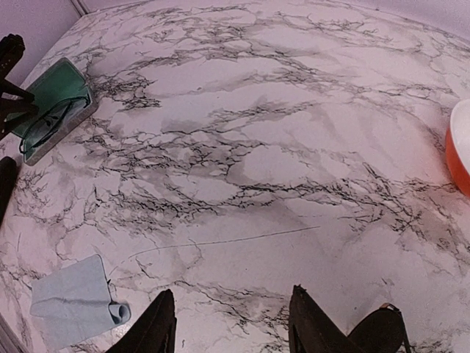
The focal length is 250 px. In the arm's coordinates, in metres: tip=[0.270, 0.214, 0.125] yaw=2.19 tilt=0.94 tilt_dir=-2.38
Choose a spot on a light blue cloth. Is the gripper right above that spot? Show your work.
Light blue cloth: pixel (70, 298)
Going straight down, the gripper lands at: (258, 298)
Gap right in the image ~ -0.208 m
Gap up in the image ~ -0.015 m
Image right, in the arm's axes = (cos(yaw), sin(yaw)) = (cos(2.19), sin(2.19)) = (-0.580, 0.814)
Image up, in the arm's axes = (-sin(yaw), cos(yaw)) = (-0.814, -0.580)
Move = gap right * image right + gap up * image up = -0.208 * (-0.580, 0.814) + (-0.015) * (-0.814, -0.580) = (0.133, -0.161) m
Target = tip + move = (0.270, 0.214) + (0.133, -0.161) = (0.403, 0.053) m
Distance to move = sqrt(0.133**2 + (-0.161)**2) = 0.209 m
Lined up (within 0.02 m)? 0.209 >= 0.02, so no
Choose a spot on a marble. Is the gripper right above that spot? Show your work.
Marble: pixel (258, 156)
Going straight down, the gripper lands at: (258, 298)
Gap right in the image ~ 0.008 m
Gap up in the image ~ 0.137 m
Image right, in the arm's axes = (cos(yaw), sin(yaw)) = (cos(2.19), sin(2.19)) = (-0.580, 0.814)
Image up, in the arm's axes = (-sin(yaw), cos(yaw)) = (-0.814, -0.580)
Move = gap right * image right + gap up * image up = 0.008 * (-0.580, 0.814) + 0.137 * (-0.814, -0.580) = (-0.116, -0.073) m
Target = tip + move = (0.270, 0.214) + (-0.116, -0.073) = (0.154, 0.141) m
Distance to move = sqrt((-0.116)**2 + (-0.073)**2) = 0.137 m
Lined up (within 0.02 m)? 0.137 >= 0.02, so no
